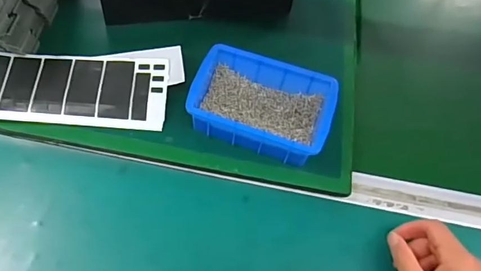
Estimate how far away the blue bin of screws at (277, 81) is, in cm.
49.0
